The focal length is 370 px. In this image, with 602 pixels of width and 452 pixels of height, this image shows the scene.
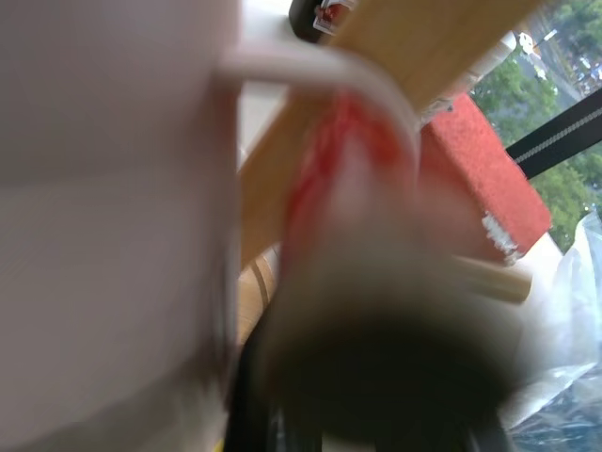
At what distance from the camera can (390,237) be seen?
0.06m

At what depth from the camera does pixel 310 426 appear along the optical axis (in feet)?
0.17

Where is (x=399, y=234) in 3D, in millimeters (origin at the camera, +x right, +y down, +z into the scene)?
(18, 2, 64)

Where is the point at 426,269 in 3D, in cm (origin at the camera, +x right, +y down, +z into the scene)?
(2.2, 0.7, 6.3)

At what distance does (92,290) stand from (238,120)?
0.128ft

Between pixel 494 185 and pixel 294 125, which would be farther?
pixel 494 185

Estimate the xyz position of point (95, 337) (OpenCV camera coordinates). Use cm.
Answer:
(-3.5, 1.9, 6.3)

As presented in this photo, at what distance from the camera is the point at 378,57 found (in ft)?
0.22

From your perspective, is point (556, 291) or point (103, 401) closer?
point (103, 401)

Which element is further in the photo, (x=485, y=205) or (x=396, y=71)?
(x=485, y=205)

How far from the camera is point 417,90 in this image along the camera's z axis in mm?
70

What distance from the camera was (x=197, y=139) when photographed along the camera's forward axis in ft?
0.21

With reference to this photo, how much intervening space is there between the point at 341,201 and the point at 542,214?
1.186 feet

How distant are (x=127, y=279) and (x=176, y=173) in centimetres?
2.0

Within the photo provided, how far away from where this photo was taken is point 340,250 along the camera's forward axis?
6.2 centimetres

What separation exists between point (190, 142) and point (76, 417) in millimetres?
54

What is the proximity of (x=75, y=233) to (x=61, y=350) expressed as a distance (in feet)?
0.07

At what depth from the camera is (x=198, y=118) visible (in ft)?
0.20

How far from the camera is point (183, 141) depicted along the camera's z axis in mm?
61

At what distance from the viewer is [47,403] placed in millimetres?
63

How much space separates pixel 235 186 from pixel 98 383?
0.145 feet
